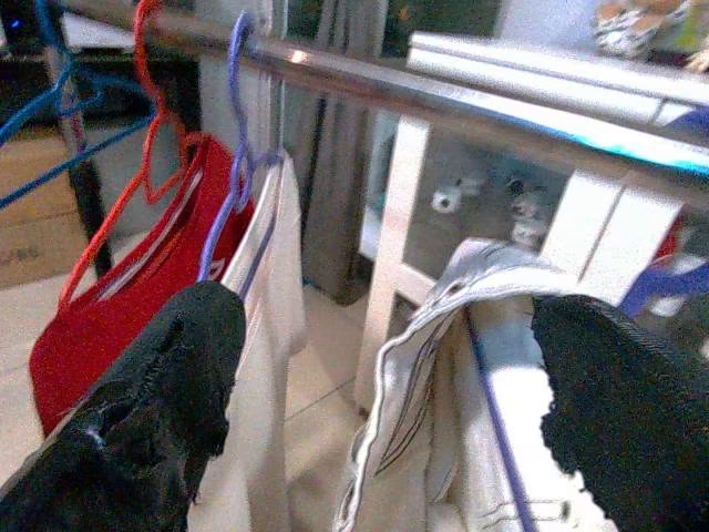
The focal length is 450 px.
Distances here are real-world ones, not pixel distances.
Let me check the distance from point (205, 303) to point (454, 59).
0.667 m or so.
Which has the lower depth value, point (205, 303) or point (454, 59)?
Point (205, 303) is nearer.
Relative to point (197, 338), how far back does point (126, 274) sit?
Roughly 0.266 m.
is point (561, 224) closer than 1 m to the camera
yes
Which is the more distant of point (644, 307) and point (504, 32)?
The more distant is point (504, 32).
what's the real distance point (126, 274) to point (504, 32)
Straight line: 0.989 m.
